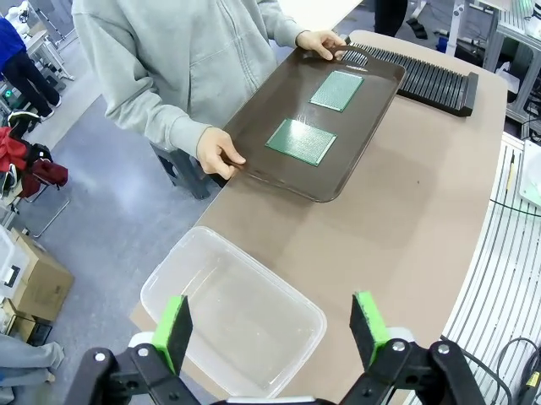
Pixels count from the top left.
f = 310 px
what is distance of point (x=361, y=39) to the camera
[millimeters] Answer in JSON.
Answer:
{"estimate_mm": 925}
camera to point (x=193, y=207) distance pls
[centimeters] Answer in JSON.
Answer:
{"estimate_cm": 182.4}
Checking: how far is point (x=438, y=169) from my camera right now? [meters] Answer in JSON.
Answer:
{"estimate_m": 0.653}
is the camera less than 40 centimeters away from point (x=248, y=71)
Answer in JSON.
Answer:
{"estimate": false}
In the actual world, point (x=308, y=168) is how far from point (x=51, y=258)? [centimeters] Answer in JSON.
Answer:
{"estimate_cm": 204.4}
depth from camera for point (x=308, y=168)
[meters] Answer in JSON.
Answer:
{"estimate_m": 0.541}
